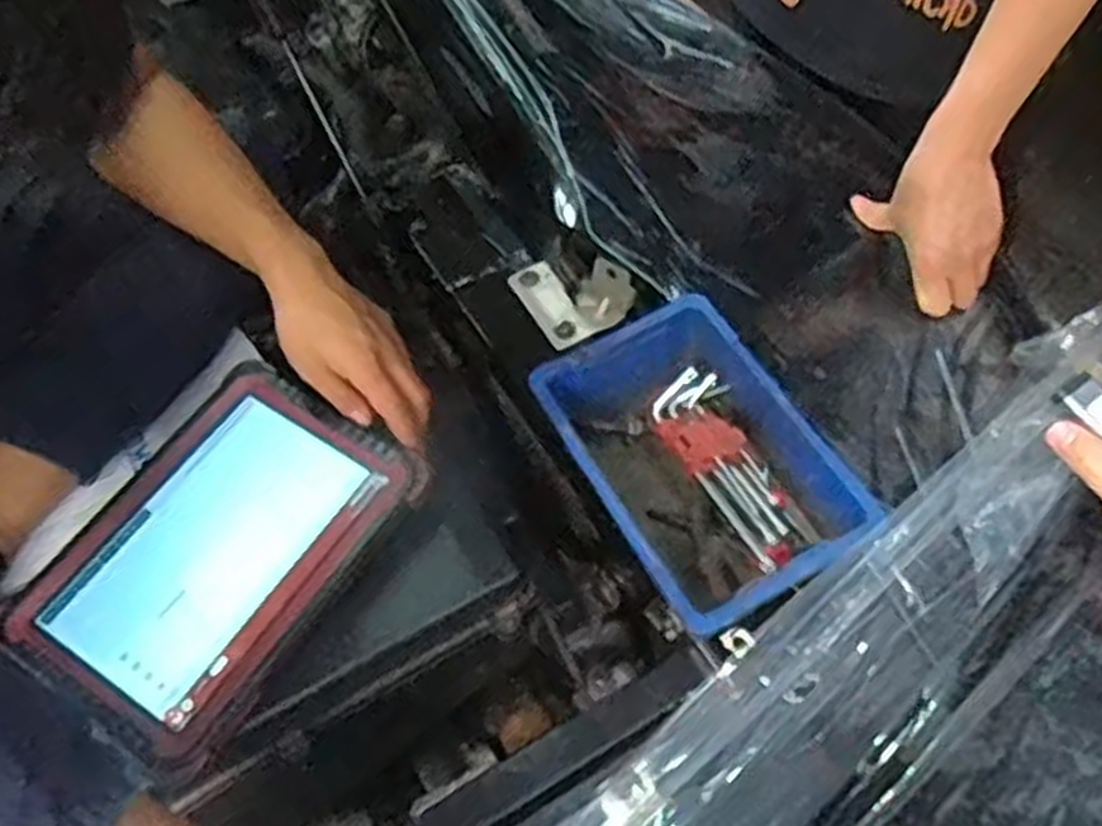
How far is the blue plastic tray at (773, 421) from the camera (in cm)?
71.5
